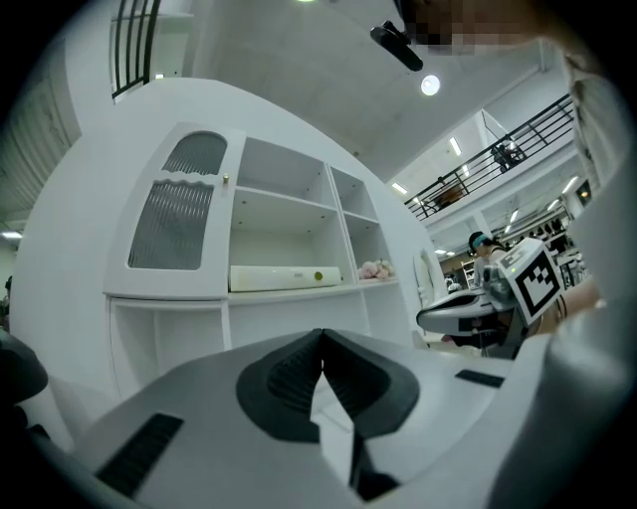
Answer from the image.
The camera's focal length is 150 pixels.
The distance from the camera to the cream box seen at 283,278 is 36.8 cm.
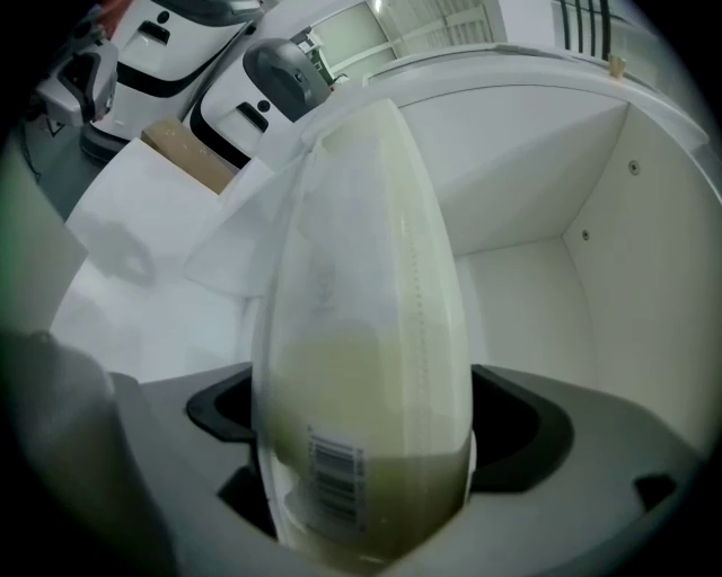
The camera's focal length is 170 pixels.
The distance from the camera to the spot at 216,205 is 38.7 cm.
